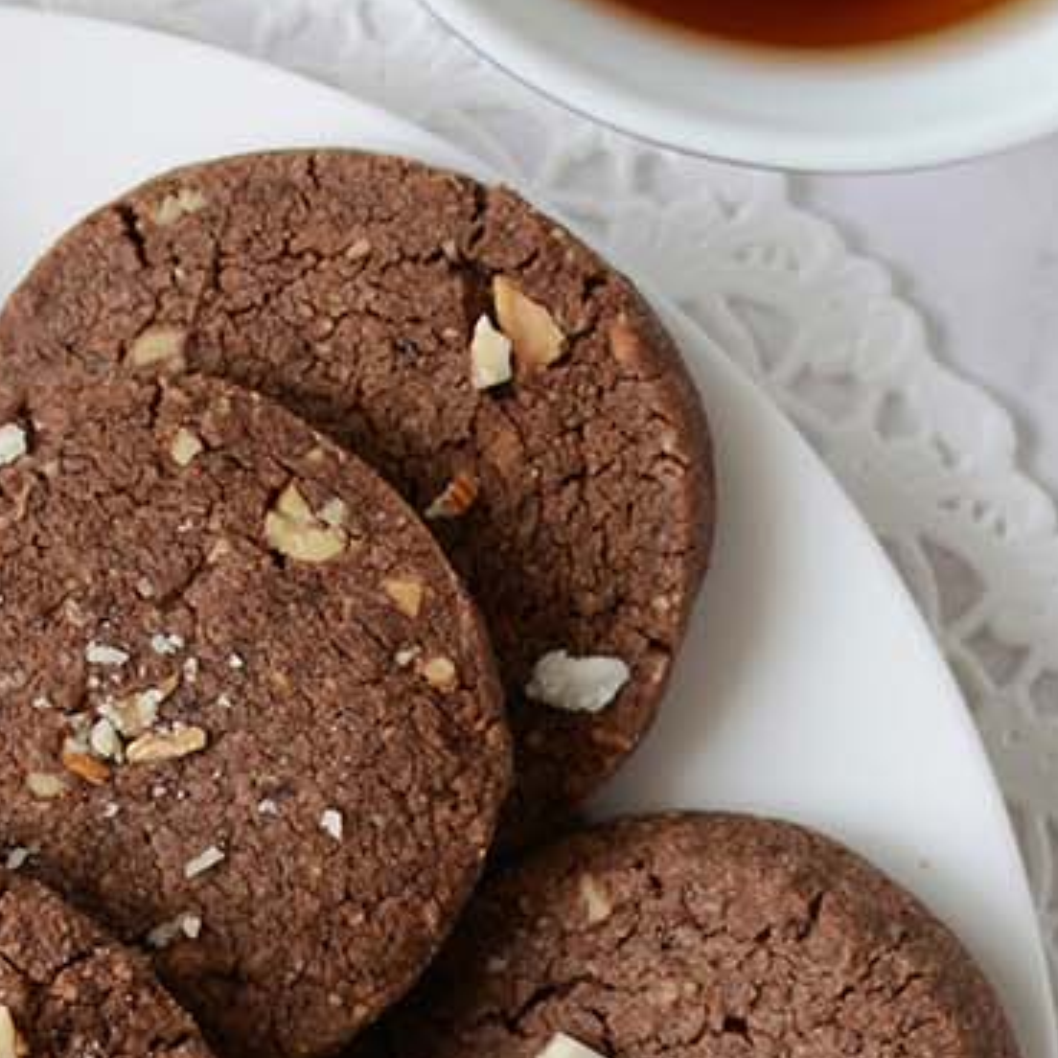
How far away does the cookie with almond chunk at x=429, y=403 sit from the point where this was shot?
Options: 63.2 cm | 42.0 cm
42.0 cm
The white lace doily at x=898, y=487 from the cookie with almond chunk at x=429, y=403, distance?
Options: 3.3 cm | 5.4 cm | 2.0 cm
5.4 cm
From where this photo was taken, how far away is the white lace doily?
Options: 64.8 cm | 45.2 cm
45.2 cm
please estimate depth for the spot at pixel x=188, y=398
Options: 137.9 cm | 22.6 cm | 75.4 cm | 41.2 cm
41.2 cm
